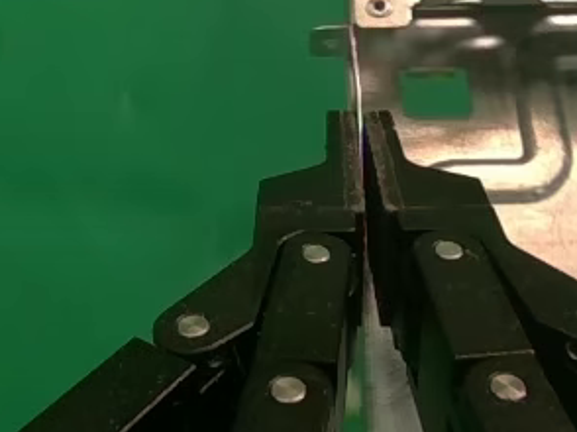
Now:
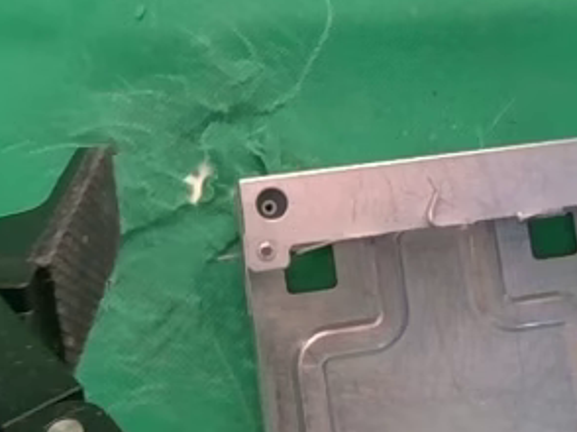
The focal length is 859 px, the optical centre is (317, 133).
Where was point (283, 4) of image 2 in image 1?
hidden
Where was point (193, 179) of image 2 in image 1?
hidden
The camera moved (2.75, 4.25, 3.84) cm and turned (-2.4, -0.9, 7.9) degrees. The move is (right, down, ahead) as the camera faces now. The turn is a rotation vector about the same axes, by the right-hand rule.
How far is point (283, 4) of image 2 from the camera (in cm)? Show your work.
Same point in image 1: hidden, so can't triangulate
Estimated depth ≈ 25.5 cm
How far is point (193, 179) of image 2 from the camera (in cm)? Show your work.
Same point in image 1: hidden, so can't triangulate
Estimated depth ≈ 24.1 cm
